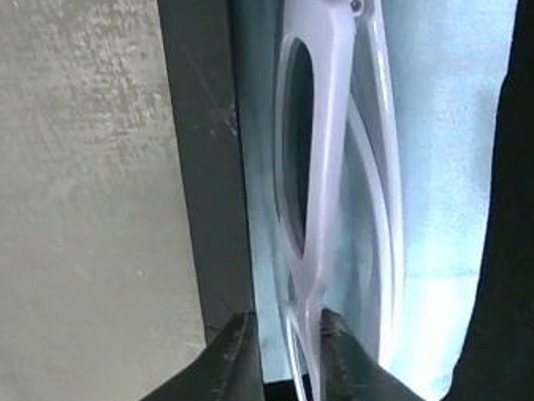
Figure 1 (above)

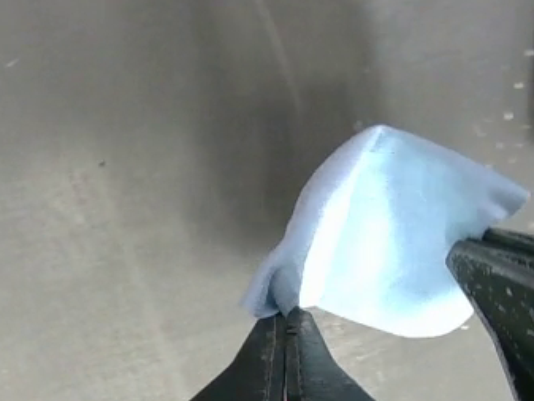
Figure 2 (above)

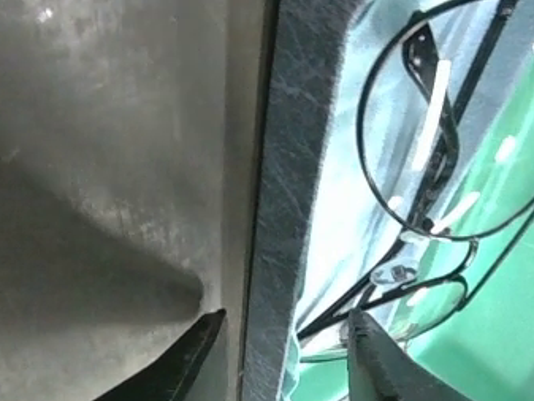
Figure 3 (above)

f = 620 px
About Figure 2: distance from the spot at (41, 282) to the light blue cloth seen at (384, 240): 0.109 metres
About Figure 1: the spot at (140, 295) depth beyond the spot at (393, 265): 0.063 metres
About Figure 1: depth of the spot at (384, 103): 0.133 metres
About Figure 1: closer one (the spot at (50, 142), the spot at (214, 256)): the spot at (214, 256)
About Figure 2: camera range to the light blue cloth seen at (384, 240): 0.185 metres
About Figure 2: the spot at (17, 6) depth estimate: 0.161 metres
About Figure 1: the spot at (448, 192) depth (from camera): 0.156 metres
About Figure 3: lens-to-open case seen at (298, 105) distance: 0.110 metres
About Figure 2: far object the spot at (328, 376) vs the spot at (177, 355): the spot at (177, 355)
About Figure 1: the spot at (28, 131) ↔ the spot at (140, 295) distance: 0.065 metres
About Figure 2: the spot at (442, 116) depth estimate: 0.223 metres
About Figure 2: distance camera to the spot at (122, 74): 0.178 metres
